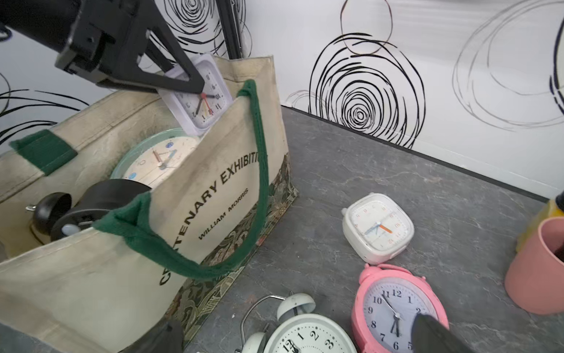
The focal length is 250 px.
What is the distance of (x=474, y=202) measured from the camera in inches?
16.58

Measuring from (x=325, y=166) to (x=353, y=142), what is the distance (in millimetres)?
106

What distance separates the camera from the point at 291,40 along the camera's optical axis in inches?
26.73

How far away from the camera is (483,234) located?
1.226 ft

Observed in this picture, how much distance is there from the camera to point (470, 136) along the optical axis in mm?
478

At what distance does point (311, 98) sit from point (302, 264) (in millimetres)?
482

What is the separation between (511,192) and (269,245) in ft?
1.473

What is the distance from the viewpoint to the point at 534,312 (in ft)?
0.923

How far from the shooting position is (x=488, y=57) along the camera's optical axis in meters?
0.409

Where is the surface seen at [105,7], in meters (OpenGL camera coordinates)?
(-0.122, 0.109, -0.184)

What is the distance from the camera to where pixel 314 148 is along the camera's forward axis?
0.580 m

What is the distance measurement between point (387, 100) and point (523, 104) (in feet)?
0.794

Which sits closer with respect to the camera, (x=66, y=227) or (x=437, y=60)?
(x=66, y=227)

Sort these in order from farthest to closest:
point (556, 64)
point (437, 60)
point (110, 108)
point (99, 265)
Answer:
point (437, 60), point (556, 64), point (110, 108), point (99, 265)

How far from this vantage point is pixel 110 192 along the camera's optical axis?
0.235 meters

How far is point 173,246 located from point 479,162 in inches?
22.68

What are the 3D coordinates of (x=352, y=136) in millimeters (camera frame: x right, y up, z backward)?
(176, 90, -600)

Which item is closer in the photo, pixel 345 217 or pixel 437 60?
pixel 345 217

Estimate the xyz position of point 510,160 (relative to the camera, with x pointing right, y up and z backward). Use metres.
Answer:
(0.442, 0.028, -0.449)

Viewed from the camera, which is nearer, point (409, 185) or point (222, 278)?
point (222, 278)

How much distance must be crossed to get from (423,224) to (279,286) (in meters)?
0.259

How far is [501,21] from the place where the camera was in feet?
1.235

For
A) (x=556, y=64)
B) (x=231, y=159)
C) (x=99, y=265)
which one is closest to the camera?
(x=99, y=265)
